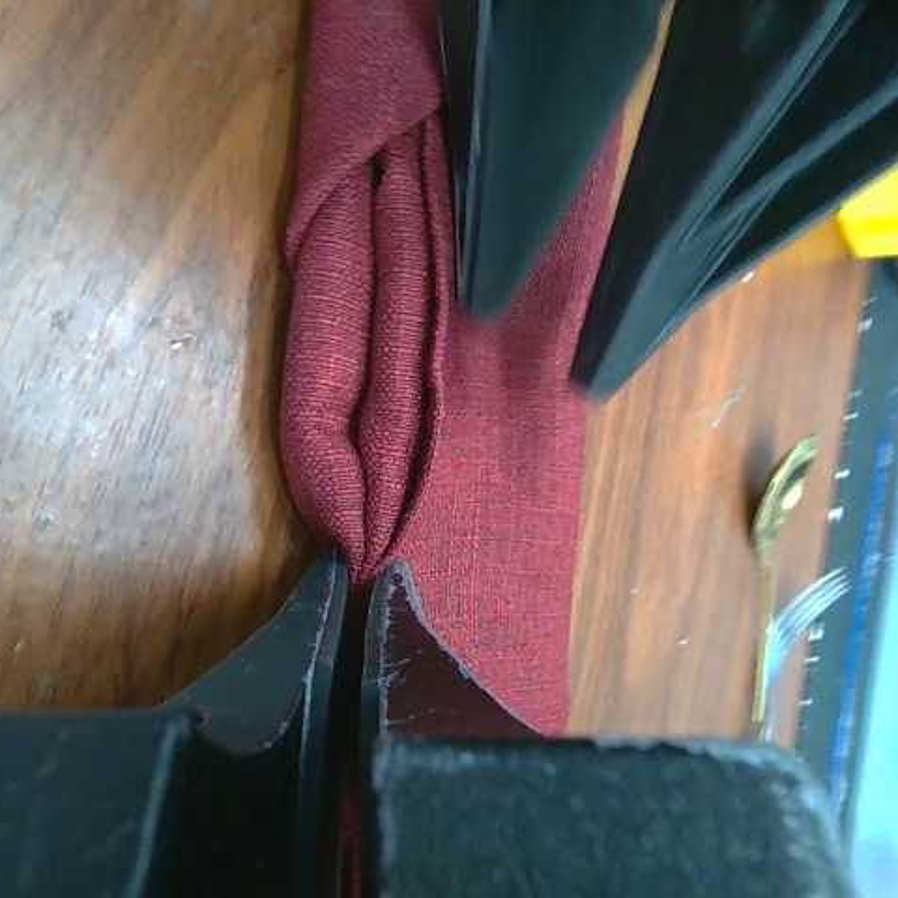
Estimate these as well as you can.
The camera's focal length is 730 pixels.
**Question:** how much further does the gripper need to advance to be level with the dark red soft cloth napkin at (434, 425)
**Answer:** 2.2 cm

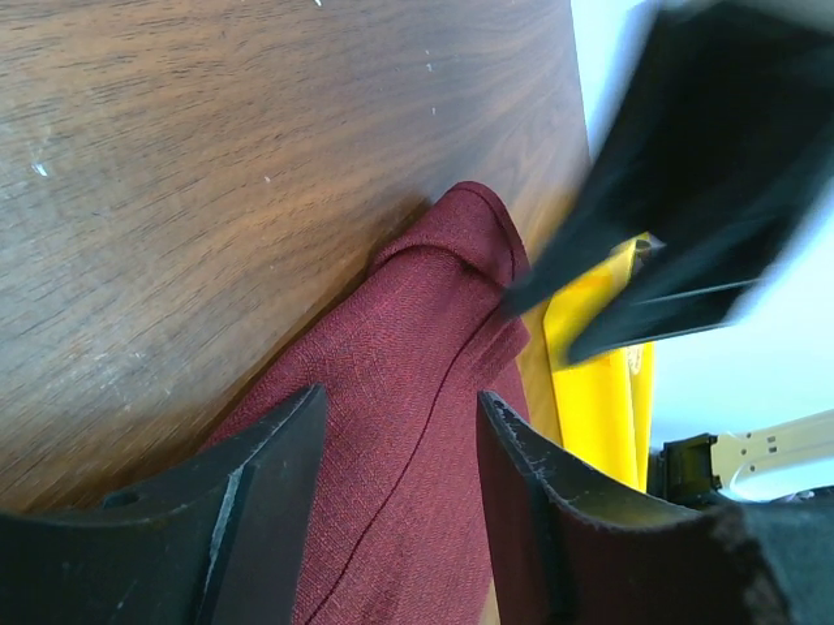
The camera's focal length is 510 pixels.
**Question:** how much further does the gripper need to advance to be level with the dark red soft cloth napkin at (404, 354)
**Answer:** 3.9 cm

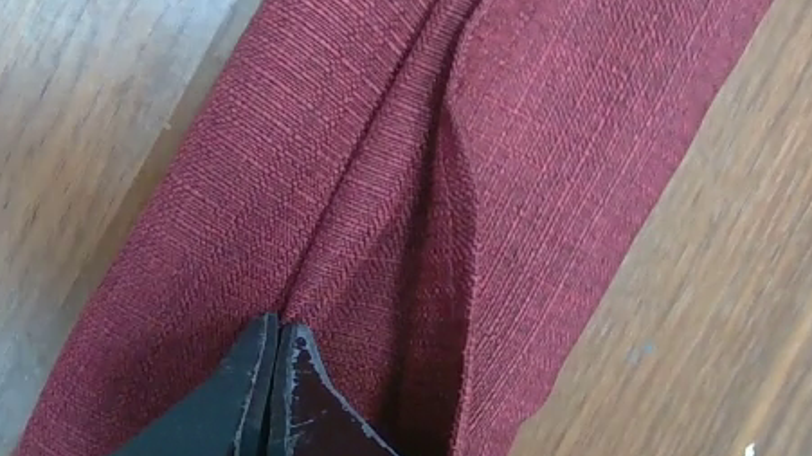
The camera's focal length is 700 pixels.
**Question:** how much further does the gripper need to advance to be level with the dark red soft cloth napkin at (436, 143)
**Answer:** 2.6 cm

